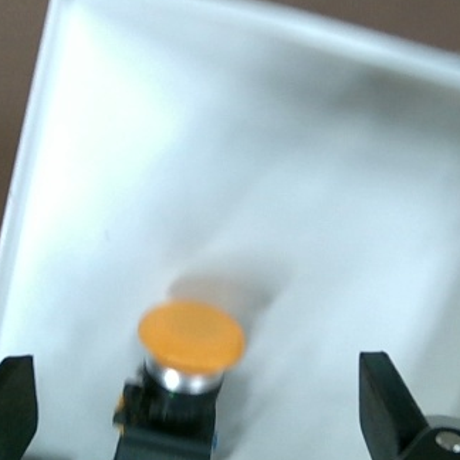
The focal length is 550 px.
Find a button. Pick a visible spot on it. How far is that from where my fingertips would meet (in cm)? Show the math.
Where the fingertips would meet: at (197, 362), depth ≈ 16.4 cm
Button: at (185, 352), depth ≈ 20.6 cm
Forward = object depth − fingertip depth = 20.6 − 16.4 = 4.2 cm
Right of the fingertips ≈ -0.7 cm
Down from the fingertips ≈ 1.2 cm
Total distance = √(forward² + right² + down²) = √(4.2² + (-0.7)² + 1.2²) = 4.4 cm
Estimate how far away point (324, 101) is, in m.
0.197
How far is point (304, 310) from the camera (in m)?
0.228
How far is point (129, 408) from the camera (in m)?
0.212
